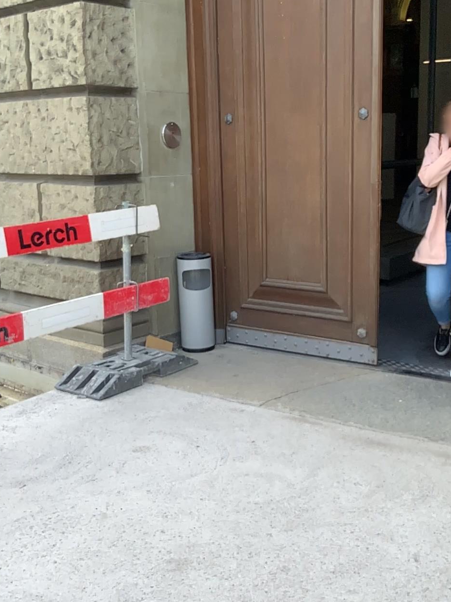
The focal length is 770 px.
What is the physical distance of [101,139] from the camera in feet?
15.1

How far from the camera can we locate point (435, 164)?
4.34 m

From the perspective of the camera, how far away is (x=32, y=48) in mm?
4582

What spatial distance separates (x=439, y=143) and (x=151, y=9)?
198 centimetres

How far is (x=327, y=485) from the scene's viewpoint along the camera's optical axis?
3097 mm

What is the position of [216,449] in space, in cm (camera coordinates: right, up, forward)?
(-4, -67, 350)

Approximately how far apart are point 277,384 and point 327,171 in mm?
1277

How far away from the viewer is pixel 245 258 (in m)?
4.99

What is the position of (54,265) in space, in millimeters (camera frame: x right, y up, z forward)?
(-1053, 219, 4794)

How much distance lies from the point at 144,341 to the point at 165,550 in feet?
7.43

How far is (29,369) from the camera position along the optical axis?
459cm

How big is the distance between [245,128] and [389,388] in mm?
1851

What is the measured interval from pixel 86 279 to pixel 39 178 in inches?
26.5

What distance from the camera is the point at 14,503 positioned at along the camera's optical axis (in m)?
3.10

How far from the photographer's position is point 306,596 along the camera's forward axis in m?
2.42

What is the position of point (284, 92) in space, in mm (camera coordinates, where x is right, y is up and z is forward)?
(354, 1250, 4576)

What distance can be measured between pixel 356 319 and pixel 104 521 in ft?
7.14

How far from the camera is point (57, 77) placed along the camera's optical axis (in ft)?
15.0
